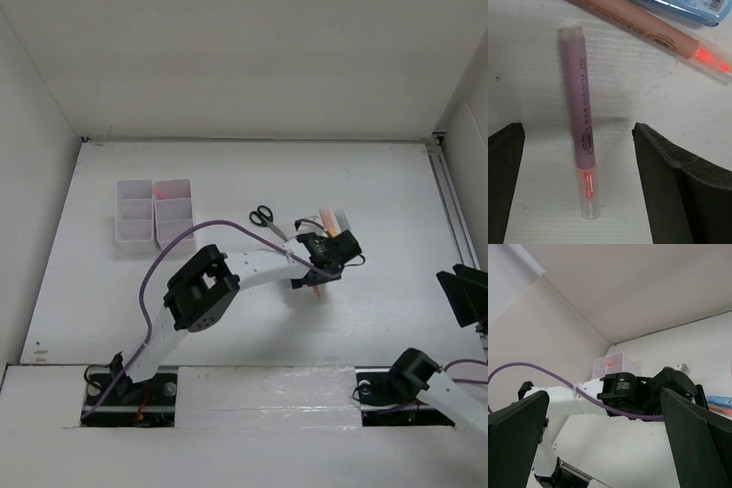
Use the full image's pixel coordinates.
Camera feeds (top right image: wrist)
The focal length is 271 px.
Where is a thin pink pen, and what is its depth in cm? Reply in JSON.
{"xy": [581, 129], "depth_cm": 15.4}
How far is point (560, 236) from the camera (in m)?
0.189
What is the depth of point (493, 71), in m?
0.137
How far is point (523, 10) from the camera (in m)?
0.128
